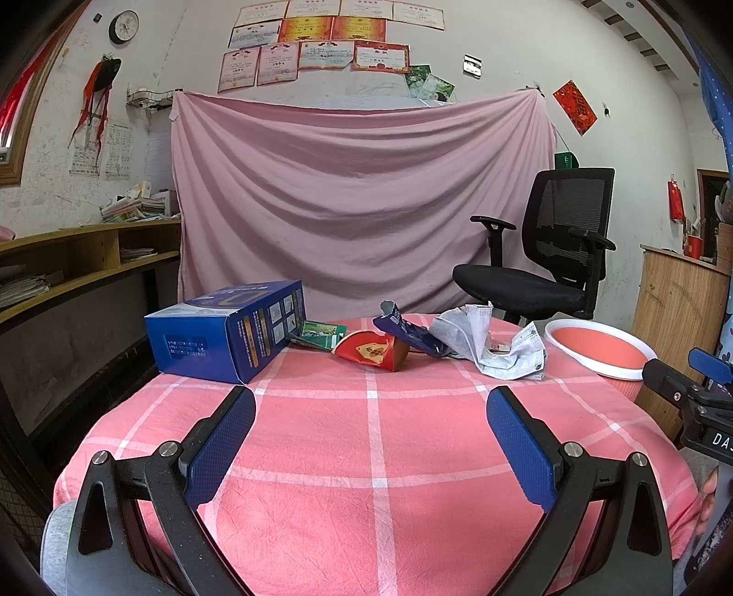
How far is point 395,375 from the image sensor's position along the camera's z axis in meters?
0.291

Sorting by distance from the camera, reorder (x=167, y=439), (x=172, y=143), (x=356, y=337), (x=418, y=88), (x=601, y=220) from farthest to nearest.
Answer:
(x=418, y=88) → (x=172, y=143) → (x=601, y=220) → (x=356, y=337) → (x=167, y=439)

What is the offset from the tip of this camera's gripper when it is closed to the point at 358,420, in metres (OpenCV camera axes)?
(-0.008, 0.058, 0.093)

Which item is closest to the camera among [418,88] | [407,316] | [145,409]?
[145,409]

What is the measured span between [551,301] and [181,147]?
5.015 ft

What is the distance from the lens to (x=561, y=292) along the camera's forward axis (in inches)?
28.46

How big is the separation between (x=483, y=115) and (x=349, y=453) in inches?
58.51

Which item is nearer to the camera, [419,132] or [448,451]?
[448,451]

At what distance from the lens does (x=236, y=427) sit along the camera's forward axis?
0.291 feet

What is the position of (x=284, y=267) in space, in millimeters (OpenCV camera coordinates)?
(-352, -182, 1141)

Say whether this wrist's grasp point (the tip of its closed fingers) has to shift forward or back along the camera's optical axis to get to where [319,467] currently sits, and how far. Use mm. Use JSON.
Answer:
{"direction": "forward", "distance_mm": 40}

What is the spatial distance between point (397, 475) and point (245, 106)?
1.371 metres

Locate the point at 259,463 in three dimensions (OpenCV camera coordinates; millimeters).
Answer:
(-77, 108, 167)

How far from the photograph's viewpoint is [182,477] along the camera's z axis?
0.180 feet

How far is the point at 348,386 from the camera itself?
0.887ft

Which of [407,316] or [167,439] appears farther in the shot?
[407,316]

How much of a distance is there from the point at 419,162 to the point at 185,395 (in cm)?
122.1

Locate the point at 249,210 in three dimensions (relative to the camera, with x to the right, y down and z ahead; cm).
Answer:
(-48.9, -41.3, 104.4)

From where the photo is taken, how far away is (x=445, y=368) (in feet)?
1.035

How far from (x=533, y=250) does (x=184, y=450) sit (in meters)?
1.346

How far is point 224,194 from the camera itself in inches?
39.34

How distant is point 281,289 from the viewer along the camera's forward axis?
350 mm

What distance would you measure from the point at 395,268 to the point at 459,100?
936 mm

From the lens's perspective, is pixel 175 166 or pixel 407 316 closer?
pixel 407 316

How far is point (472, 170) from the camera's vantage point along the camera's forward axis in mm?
1122

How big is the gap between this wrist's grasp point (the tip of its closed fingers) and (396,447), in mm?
95

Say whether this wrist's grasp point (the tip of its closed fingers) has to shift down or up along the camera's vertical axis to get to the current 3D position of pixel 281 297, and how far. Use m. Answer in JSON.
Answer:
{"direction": "up", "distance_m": 0.051}
